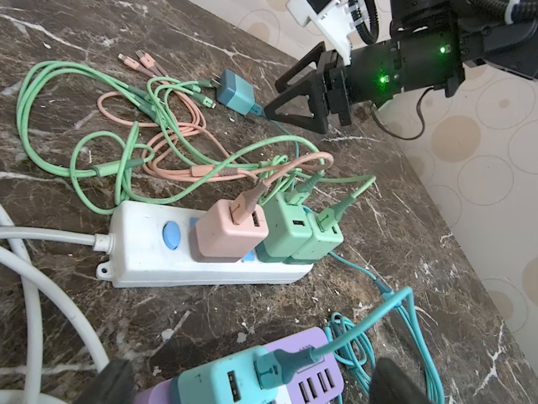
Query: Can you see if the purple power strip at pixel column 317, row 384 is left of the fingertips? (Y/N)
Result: N.
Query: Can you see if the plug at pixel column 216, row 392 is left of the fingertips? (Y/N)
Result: Y.
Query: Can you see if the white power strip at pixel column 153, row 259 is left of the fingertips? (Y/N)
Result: Y.
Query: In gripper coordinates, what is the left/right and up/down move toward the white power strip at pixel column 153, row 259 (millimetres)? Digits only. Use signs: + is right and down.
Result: [-62, 51]
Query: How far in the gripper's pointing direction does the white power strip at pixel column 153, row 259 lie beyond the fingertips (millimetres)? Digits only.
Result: 119
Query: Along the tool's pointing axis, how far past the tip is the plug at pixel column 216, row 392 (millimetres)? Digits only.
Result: 37
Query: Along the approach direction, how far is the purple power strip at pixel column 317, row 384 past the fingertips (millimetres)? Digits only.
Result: 98
